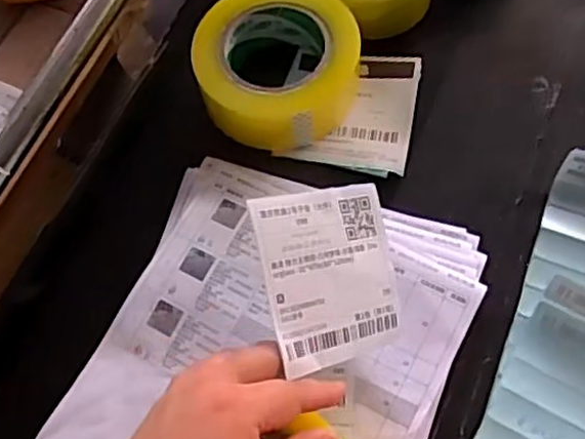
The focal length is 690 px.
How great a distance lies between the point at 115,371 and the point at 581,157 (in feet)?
1.153

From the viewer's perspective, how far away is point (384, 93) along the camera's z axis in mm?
535

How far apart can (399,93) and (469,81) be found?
5.8cm

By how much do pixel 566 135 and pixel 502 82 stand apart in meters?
0.064

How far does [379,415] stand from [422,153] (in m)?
0.196

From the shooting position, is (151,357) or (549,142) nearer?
(151,357)

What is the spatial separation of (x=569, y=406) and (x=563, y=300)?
0.218ft

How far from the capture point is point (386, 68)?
21.30 inches

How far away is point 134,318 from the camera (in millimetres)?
467

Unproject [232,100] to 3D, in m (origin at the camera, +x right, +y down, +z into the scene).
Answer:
(-0.044, -0.087, 0.500)

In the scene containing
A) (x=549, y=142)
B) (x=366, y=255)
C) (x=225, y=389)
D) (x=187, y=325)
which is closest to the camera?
(x=225, y=389)

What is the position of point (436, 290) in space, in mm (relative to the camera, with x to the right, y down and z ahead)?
(96, 48, 464)

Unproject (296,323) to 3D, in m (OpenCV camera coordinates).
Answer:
(0.002, 0.058, 0.382)

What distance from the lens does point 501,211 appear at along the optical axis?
49.3 cm

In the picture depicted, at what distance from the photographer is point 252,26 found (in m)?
0.542

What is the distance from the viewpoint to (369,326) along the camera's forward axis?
0.416 metres

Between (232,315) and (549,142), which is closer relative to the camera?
(232,315)

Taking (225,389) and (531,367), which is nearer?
(225,389)

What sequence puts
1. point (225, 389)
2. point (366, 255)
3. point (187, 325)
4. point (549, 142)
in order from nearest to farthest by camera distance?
point (225, 389) → point (366, 255) → point (187, 325) → point (549, 142)

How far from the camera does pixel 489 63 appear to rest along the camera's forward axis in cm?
54.9

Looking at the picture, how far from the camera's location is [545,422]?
1.411ft

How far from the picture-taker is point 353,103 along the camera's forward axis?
53.6cm

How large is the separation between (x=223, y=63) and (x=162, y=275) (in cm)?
16.3
